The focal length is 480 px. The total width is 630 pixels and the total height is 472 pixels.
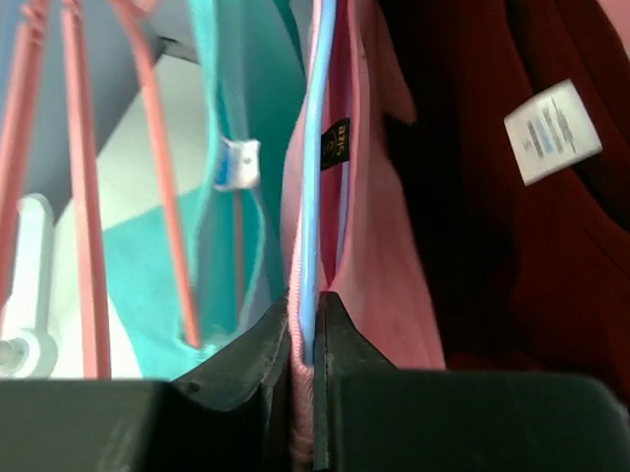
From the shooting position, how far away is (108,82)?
24.07 inches

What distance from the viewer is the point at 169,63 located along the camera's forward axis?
2.078 ft

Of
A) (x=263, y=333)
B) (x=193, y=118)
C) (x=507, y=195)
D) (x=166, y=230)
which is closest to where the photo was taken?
(x=263, y=333)

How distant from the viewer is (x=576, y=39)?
16.3 centimetres

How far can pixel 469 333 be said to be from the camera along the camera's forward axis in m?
0.348

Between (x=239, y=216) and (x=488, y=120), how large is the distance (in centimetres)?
12.8

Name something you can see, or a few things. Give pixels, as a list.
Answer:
- thin light-blue hanger (314, 128)
- t-shirt (367, 225)

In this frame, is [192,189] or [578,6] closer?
[578,6]

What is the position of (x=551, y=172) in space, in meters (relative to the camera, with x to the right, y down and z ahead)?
(0.095, -0.025, 0.186)

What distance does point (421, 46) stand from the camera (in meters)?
0.257

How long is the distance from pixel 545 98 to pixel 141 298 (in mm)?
441

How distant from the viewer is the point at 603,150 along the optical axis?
16.8 cm

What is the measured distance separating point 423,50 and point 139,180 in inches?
16.40

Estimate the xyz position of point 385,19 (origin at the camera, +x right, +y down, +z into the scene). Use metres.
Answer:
(0.041, -0.126, 0.276)

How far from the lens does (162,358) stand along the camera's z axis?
0.482m

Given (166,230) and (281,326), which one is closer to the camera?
(281,326)

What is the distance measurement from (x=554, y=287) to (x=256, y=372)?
0.556ft

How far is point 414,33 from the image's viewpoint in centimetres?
25.7
